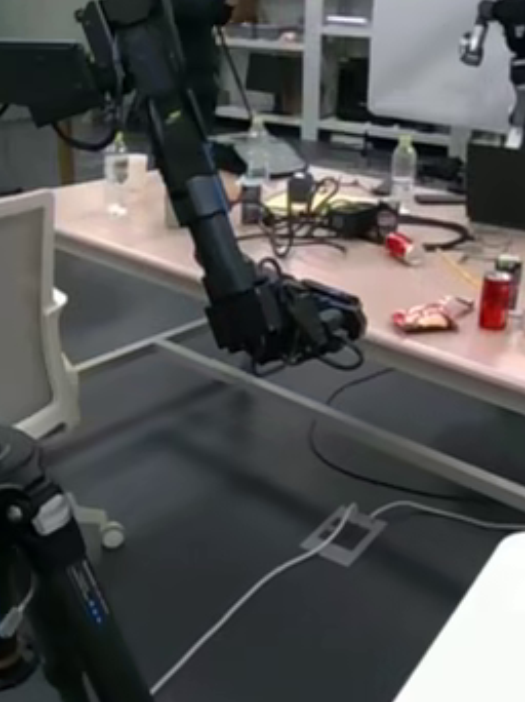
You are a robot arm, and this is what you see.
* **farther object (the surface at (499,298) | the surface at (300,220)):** the surface at (300,220)
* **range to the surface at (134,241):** 195 cm
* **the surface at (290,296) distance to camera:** 61 cm
